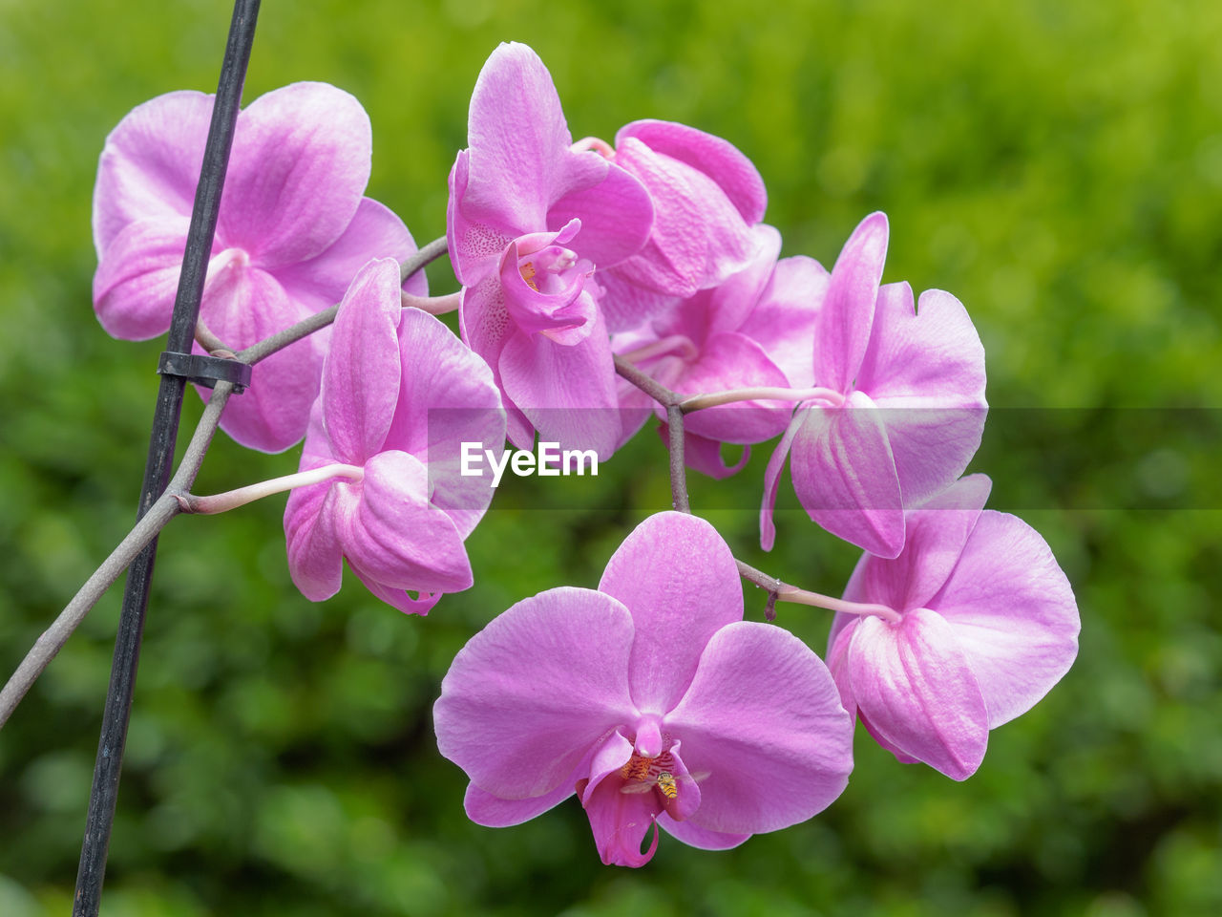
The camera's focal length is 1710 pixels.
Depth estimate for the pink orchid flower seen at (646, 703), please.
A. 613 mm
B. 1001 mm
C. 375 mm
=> C. 375 mm
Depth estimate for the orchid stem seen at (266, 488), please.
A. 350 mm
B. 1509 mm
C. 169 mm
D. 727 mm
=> A. 350 mm
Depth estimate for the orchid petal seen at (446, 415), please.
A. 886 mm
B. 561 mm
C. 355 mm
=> C. 355 mm
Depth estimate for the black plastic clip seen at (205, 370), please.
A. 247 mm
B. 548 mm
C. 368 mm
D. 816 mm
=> C. 368 mm
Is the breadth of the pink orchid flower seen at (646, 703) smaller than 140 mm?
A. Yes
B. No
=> A. Yes
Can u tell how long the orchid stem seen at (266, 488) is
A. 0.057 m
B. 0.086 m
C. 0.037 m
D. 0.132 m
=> C. 0.037 m
